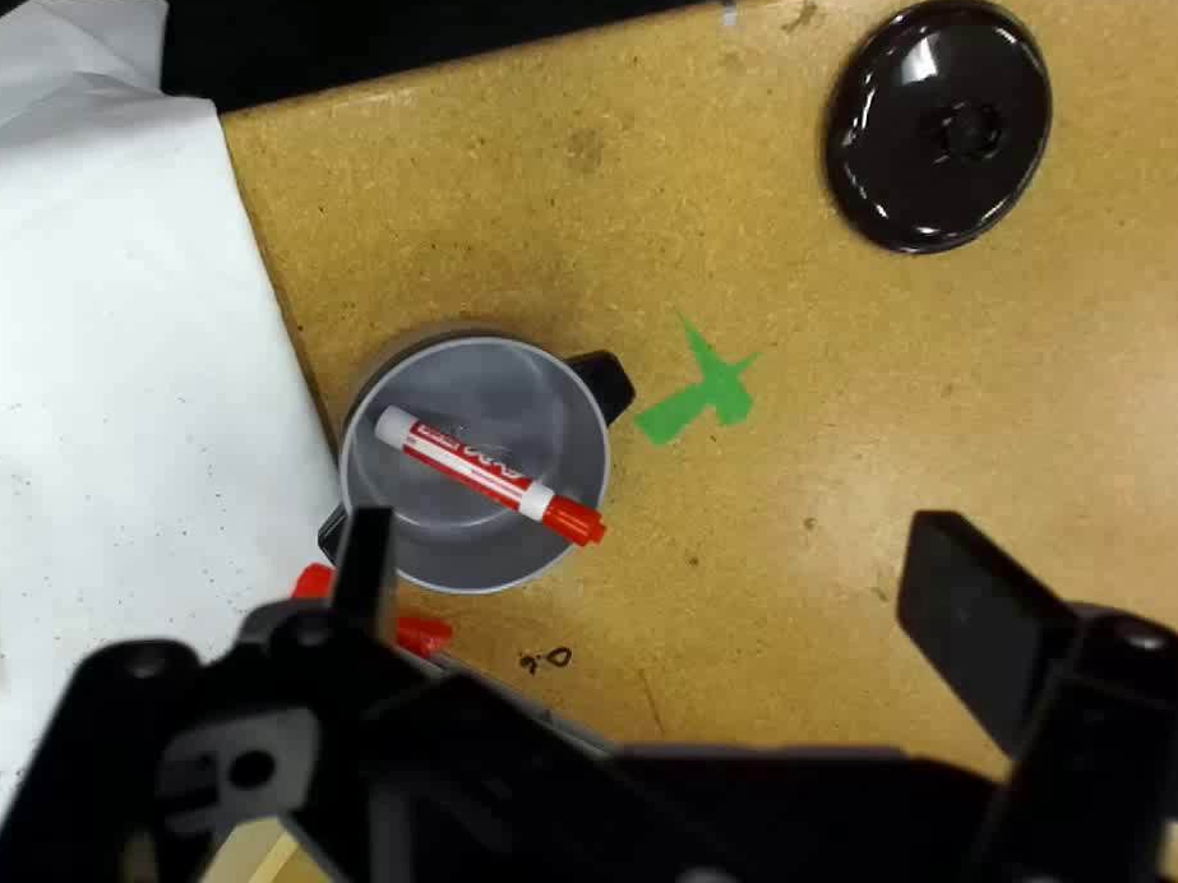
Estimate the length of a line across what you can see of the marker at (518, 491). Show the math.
Real size ~ 12.1 cm
Opposite edges: (380, 418), (603, 536)
Size in the image = sqrt((603 - 380)**2 + (536 - 418)**2) = 252 px
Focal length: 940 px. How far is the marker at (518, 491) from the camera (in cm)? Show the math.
Distance from the camera = focal length * real size / size in the image = 940 * 12.1 / 252 = 45.1 cm
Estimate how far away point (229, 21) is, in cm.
104.7
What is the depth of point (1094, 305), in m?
0.528
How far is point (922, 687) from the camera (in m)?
0.596
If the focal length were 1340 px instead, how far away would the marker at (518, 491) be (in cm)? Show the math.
Distance from the camera = focal length * real size / size in the image = 1340 * 12.1 / 252 = 64.3 cm
